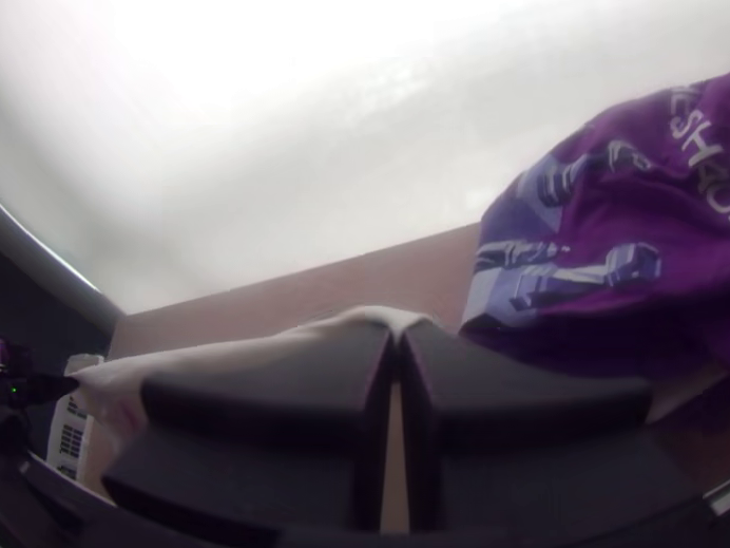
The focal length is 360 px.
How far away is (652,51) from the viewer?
0.263 metres

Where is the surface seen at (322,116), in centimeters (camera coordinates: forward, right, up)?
(41.2, -5.5, 19.0)

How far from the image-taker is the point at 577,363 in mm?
154

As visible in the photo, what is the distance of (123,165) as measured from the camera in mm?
494

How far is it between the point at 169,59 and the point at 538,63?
0.445 m

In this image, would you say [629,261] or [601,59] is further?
[601,59]

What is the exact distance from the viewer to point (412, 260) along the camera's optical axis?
1.308 feet

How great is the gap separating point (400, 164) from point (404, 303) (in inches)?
7.64

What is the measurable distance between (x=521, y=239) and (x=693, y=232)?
101 millimetres

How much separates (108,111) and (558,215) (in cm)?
58.9

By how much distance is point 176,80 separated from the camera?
37.1 cm

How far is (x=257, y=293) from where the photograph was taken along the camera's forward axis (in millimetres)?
510

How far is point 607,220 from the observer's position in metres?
0.157

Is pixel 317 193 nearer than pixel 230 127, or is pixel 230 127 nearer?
pixel 230 127

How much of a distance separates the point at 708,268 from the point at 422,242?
0.313 meters

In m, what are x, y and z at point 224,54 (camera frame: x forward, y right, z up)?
(0.343, -0.172, 0.247)

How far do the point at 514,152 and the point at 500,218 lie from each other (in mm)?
259

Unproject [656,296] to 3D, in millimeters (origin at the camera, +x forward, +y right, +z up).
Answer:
(120, 125, -14)

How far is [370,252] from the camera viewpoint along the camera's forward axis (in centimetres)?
43.5

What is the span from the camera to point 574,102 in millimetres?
348

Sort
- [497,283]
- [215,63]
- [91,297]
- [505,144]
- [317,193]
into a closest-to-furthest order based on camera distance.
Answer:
1. [497,283]
2. [215,63]
3. [505,144]
4. [317,193]
5. [91,297]

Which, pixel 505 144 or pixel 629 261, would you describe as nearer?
pixel 629 261

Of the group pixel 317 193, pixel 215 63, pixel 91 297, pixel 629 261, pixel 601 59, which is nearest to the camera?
pixel 629 261
